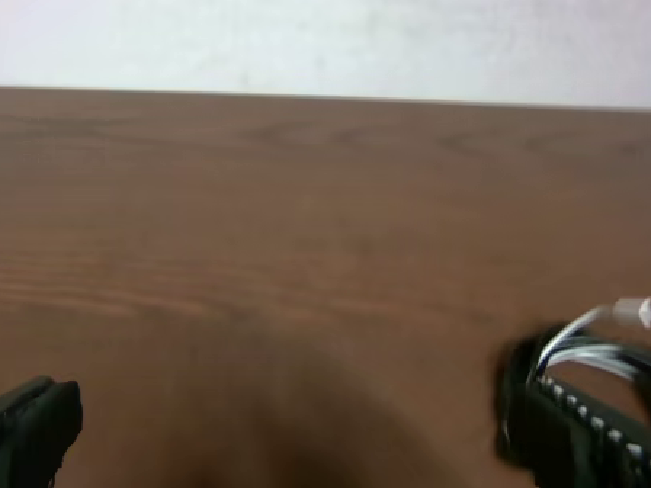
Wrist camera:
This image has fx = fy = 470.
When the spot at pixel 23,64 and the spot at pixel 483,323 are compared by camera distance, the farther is the spot at pixel 23,64.
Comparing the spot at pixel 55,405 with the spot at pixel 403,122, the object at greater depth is the spot at pixel 403,122.
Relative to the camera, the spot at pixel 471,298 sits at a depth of 34.3 centimetres.
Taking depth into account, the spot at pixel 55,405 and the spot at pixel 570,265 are 38.2 centimetres apart.
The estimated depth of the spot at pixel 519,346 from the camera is 31.3 centimetres.
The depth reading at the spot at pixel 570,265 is 37.9 centimetres.
